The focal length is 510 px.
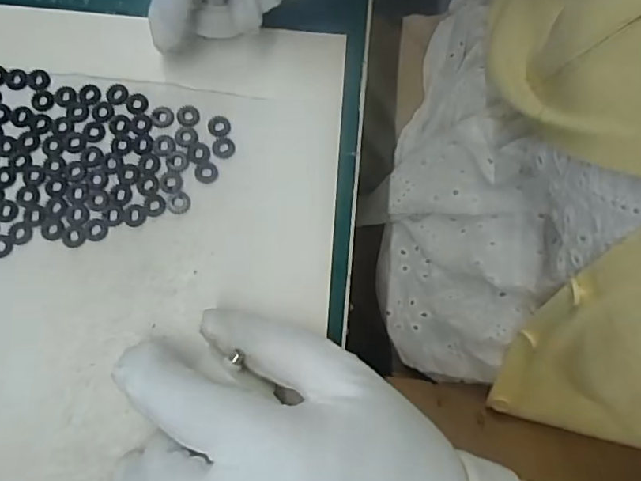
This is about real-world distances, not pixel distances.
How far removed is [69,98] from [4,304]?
10.1 cm

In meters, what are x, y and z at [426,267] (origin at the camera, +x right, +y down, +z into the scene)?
(0.077, 0.019, 0.387)

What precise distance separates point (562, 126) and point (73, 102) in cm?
23.5

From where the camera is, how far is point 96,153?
23.7 centimetres

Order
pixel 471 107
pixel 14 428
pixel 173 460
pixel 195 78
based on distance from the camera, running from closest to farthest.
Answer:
1. pixel 173 460
2. pixel 14 428
3. pixel 195 78
4. pixel 471 107

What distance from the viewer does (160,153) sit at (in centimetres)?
23.8

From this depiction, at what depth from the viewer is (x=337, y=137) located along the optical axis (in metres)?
0.252

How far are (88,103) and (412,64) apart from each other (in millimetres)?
249

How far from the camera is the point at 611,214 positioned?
230mm

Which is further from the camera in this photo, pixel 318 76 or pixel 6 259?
pixel 318 76

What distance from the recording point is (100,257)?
23.0 centimetres

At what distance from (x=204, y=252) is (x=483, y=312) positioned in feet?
0.695

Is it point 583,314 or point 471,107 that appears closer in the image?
point 583,314

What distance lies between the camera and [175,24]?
0.225 metres

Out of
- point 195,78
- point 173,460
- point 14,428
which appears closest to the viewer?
point 173,460

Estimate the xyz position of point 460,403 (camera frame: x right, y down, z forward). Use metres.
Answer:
(0.098, 0.115, 0.378)

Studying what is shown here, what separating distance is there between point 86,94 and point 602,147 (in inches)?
9.38

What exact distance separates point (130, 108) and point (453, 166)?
0.727 ft

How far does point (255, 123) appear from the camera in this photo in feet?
0.814

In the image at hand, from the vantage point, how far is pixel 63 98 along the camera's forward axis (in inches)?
9.46

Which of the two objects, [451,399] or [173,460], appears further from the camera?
[451,399]

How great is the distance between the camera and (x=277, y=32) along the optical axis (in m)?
0.256

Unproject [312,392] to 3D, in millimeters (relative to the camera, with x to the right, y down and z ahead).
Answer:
(-4, 59, 203)
